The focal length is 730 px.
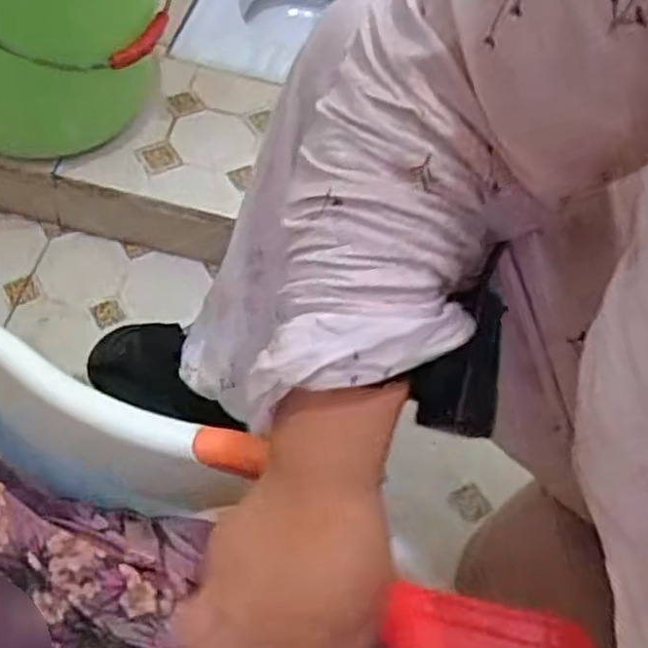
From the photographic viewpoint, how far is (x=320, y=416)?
347 millimetres

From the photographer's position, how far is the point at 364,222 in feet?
1.085

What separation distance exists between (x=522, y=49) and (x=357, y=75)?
0.227ft

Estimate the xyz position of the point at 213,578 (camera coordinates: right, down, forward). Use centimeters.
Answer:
(-5.5, 12.5, 36.0)

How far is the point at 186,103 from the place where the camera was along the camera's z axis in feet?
2.898

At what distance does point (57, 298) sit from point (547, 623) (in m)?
0.594

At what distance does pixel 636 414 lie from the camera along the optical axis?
0.866ft

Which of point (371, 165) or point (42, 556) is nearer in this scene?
point (371, 165)

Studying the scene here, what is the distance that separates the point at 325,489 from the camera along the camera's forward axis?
1.140 ft

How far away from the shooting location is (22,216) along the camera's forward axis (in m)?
0.841

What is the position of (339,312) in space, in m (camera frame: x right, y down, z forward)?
(0.005, -0.005, 0.336)

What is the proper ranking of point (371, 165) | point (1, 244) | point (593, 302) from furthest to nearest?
point (1, 244) > point (593, 302) > point (371, 165)

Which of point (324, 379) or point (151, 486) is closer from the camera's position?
point (324, 379)

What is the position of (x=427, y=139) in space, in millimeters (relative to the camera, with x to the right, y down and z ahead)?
(41, -77, 318)

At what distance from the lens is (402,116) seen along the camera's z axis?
1.038ft

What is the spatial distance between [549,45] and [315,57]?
200 mm

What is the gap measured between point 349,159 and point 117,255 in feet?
1.885

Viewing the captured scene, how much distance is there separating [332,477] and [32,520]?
24.8 centimetres

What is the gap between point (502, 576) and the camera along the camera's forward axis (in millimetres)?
541

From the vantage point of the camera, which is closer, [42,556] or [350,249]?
[350,249]

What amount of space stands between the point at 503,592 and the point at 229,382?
0.245m

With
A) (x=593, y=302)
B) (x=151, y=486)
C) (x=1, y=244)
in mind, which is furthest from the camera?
(x=1, y=244)

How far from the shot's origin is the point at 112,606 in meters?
0.424
